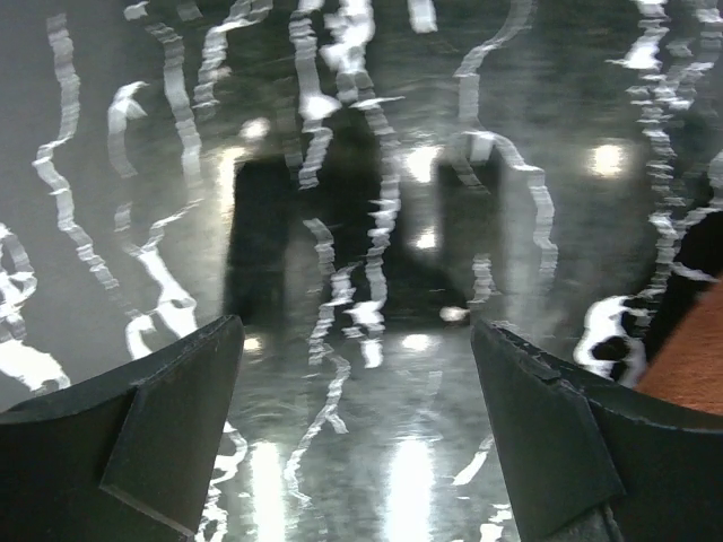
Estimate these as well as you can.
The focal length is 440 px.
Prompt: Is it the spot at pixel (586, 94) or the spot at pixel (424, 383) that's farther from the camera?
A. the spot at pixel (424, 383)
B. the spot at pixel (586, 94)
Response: A. the spot at pixel (424, 383)

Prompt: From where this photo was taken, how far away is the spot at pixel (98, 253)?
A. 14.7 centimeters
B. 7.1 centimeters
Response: A. 14.7 centimeters

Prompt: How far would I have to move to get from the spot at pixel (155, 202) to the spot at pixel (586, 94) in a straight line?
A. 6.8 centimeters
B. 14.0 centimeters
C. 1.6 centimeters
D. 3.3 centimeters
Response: B. 14.0 centimeters

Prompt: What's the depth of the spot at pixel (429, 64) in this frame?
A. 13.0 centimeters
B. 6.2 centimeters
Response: A. 13.0 centimeters

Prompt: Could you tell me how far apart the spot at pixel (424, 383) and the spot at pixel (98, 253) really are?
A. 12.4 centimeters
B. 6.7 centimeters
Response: A. 12.4 centimeters

